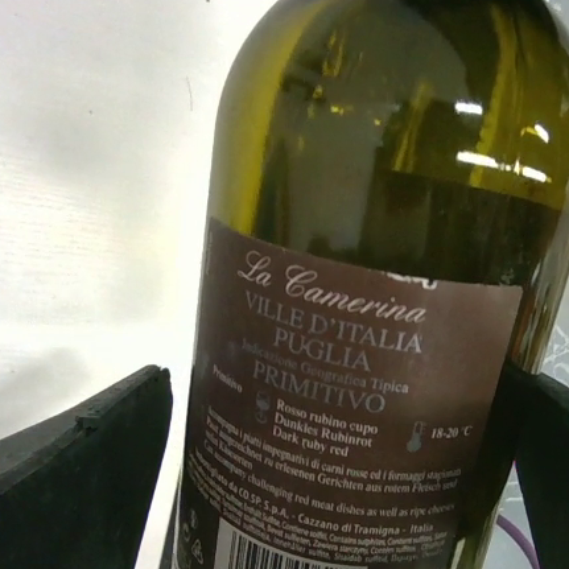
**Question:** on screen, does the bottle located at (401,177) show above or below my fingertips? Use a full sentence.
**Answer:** The bottle located at (401,177) appears above the fingertips in the picture.

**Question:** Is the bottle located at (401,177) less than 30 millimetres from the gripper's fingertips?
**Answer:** no

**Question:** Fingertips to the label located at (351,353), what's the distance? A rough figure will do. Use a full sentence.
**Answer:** The label located at (351,353) sits 0.06 metres from the gripper's fingertips.

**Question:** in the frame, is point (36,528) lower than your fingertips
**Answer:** Yes.

